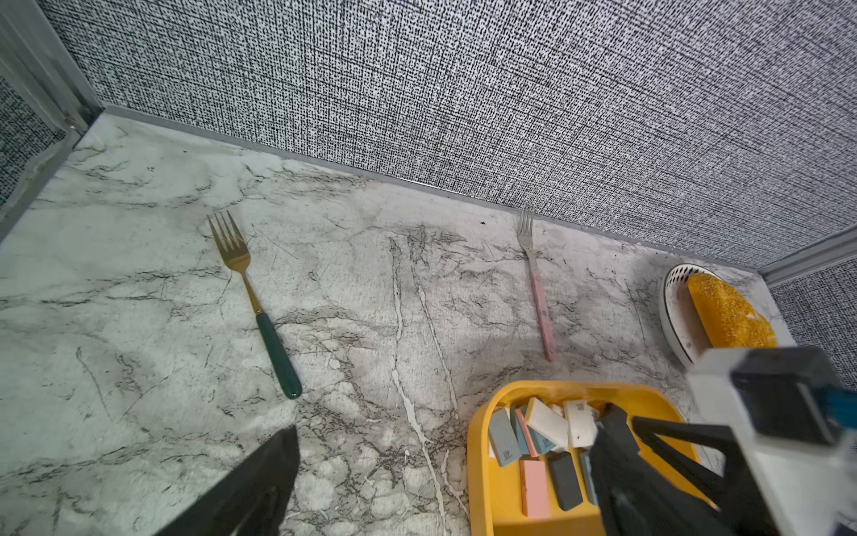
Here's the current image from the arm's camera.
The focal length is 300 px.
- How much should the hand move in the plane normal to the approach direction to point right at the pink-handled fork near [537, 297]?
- To line the gripper up with the pink-handled fork near [537, 297] in its own frame, it should move 13.1 cm right and 11.8 cm down.
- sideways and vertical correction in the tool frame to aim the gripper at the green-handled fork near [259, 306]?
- The gripper should go 17.3 cm left and 7.0 cm down.
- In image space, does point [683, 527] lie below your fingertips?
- Yes.
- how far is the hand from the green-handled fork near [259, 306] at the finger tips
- Distance is 26.1 cm.
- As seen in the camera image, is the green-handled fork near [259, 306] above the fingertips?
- Yes.
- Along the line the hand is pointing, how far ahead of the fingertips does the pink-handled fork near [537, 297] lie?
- 27.5 cm.
